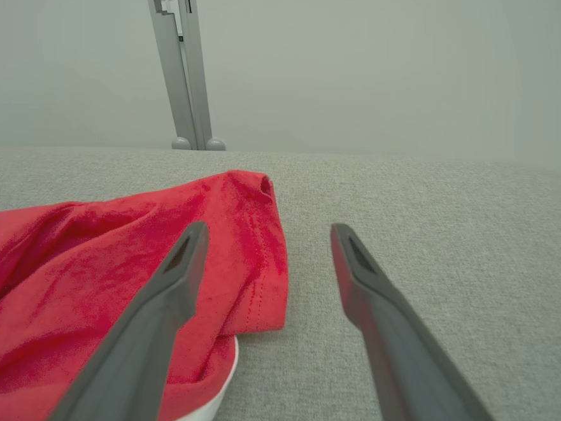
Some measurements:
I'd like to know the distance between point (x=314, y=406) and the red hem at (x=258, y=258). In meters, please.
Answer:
approx. 0.074 m
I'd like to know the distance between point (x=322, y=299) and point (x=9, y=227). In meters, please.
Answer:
approx. 0.180 m
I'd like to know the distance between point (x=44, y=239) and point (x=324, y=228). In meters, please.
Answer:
approx. 0.181 m
